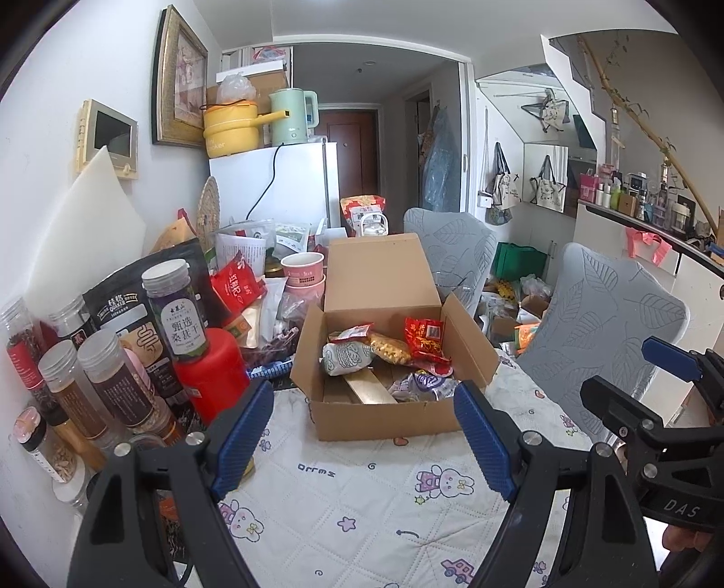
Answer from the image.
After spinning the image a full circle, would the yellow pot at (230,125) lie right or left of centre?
left
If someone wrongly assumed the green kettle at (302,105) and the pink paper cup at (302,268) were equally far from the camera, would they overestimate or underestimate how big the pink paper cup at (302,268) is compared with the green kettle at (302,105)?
overestimate
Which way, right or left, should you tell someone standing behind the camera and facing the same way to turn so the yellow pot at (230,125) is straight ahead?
left
